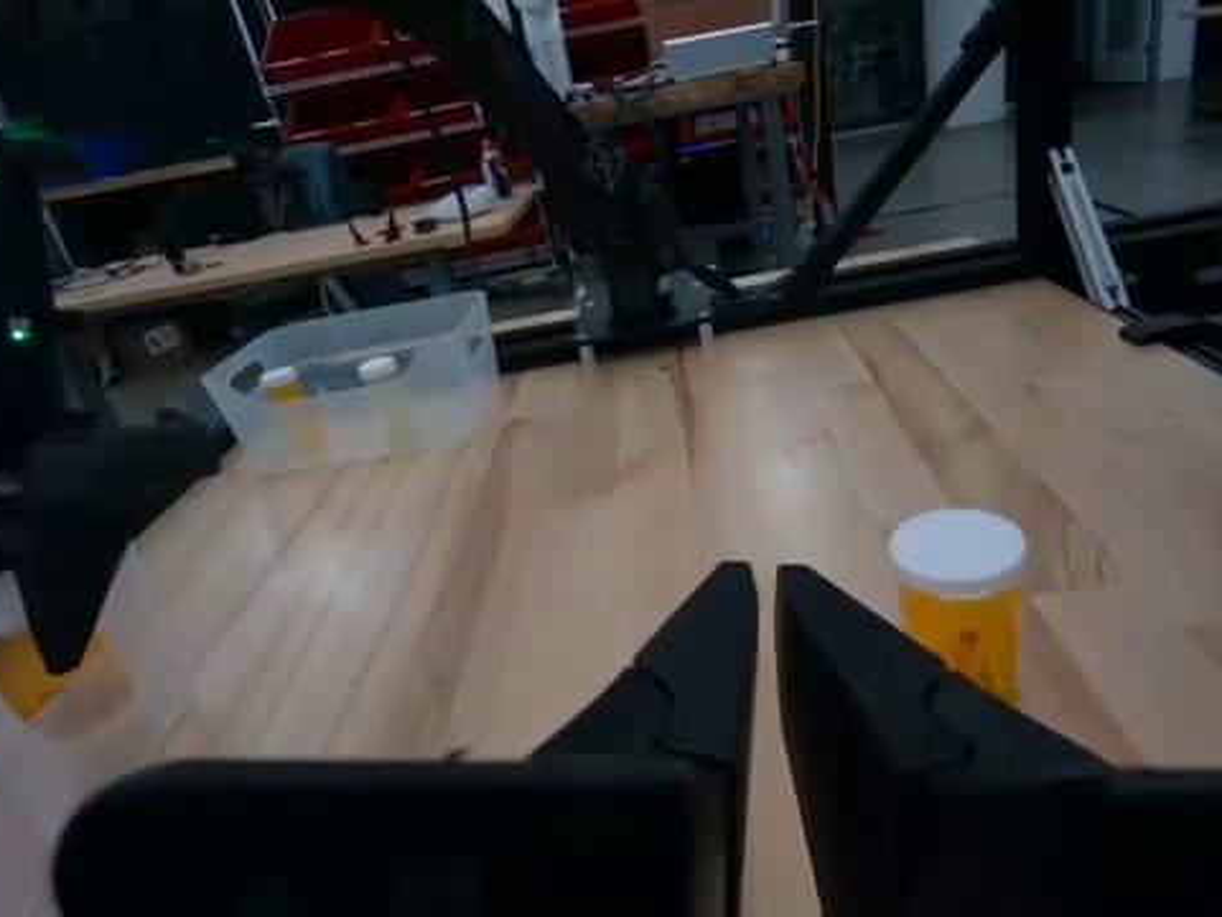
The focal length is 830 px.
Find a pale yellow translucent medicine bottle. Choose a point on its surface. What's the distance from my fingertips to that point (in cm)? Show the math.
Where the fingertips would meet: at (778, 610), depth ≈ 11.0 cm
Pale yellow translucent medicine bottle: at (958, 548), depth ≈ 28.3 cm
Forward = object depth − fingertip depth = 28.3 − 11.0 = 17.3 cm
Right of the fingertips ≈ 7.8 cm
Down from the fingertips ≈ 0.9 cm
Distance = √(forward² + right² + down²) = √(17.3² + 7.8² + 0.9²) = 19.0 cm
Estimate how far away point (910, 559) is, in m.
0.281
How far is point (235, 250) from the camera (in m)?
2.426
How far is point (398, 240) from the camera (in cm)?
208.8
